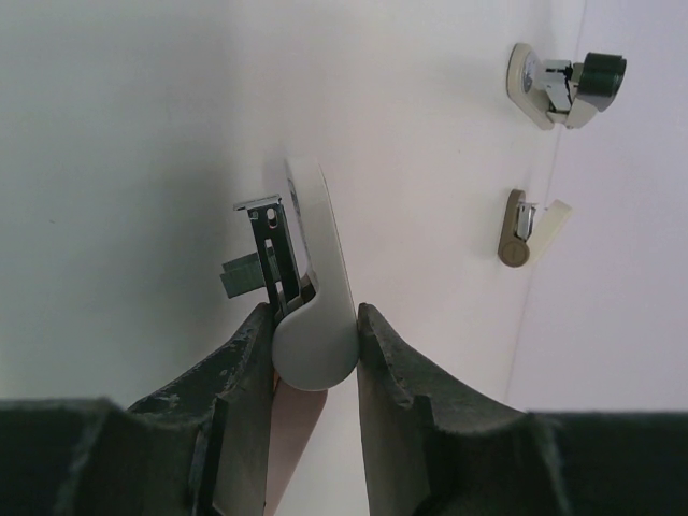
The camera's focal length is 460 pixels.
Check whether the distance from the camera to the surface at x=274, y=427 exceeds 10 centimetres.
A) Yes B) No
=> A) Yes
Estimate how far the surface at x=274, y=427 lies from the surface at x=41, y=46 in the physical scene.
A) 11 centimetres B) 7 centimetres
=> A) 11 centimetres
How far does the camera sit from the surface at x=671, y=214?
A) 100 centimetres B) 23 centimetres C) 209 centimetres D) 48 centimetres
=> D) 48 centimetres
